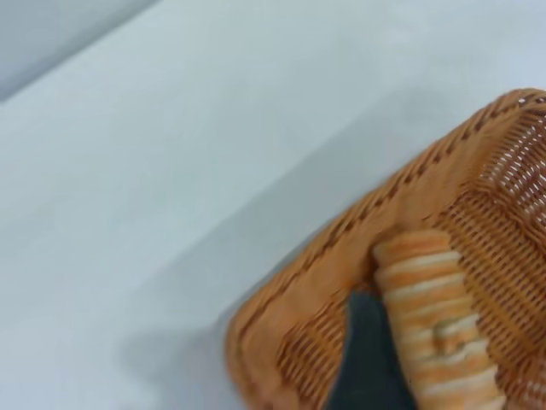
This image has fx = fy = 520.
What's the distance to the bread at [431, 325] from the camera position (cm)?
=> Close to 35.0cm.
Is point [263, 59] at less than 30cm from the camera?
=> nope
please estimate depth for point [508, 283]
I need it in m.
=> Depth: 0.415m.
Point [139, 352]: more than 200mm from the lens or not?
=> yep
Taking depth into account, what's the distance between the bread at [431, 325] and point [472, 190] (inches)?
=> I get 5.3in.
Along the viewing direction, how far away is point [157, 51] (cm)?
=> Point [157, 51] sits about 45.5cm away.
